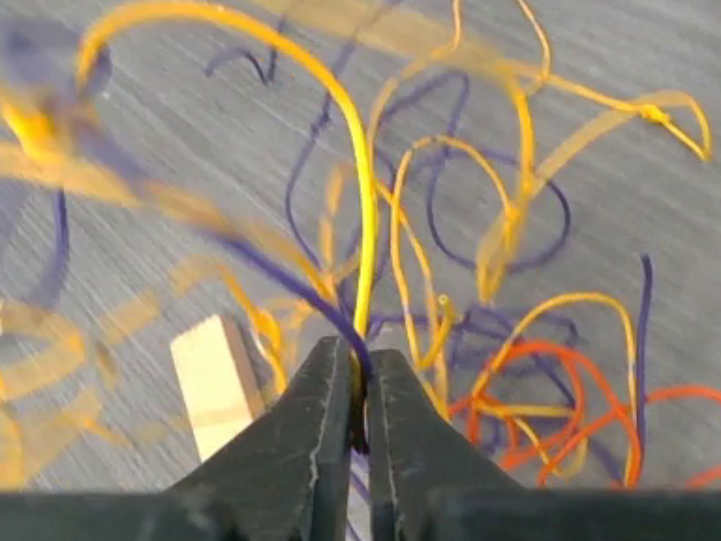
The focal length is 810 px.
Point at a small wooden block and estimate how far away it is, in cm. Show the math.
Location: (222, 401)
Opposite edges: (182, 395), (254, 375)
Size in pixels = sqrt((254 - 182)^2 + (395 - 375)^2) = 75 px
Actual size ≈ 2.9 cm
Depth = focal length * actual size / size in pixels = 810 * 2.9 / 75 = 31.3 cm
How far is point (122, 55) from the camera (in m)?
0.421
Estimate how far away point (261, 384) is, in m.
0.306
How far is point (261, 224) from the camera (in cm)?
33.7
